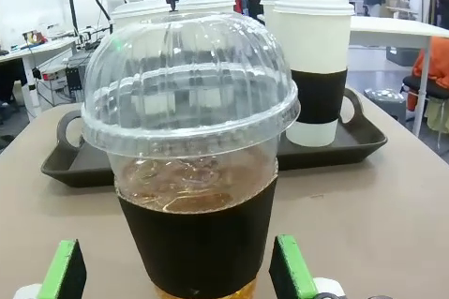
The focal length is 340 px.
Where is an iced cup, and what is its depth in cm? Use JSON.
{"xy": [187, 117], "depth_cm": 11.2}
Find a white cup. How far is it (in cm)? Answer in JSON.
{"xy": [310, 25], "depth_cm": 30.6}
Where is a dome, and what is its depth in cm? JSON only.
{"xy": [182, 84], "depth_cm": 11.4}
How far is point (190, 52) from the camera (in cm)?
11.5
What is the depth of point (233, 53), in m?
0.116
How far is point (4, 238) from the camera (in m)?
0.290
